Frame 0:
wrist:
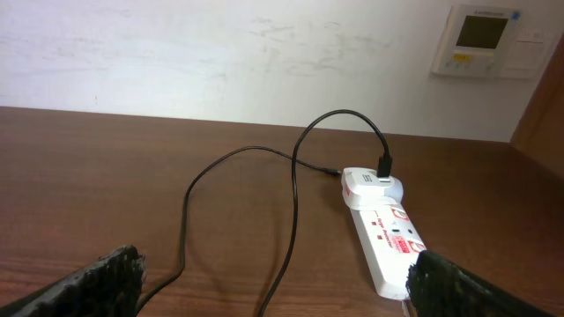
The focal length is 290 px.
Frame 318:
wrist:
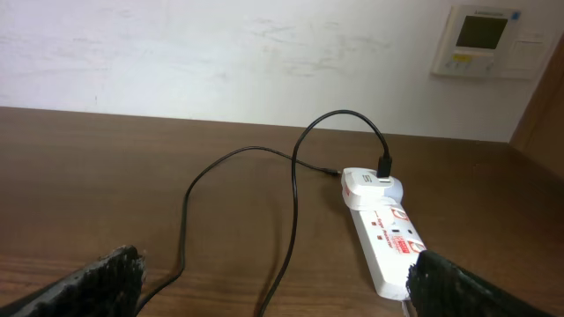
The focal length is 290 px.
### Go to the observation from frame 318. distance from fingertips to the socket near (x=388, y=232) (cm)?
Approximately 26.4 cm.

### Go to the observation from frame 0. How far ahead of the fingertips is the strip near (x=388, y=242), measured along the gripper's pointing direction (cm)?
Approximately 17.2 cm.

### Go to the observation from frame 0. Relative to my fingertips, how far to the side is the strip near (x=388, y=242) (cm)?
Right: 11.6 cm.

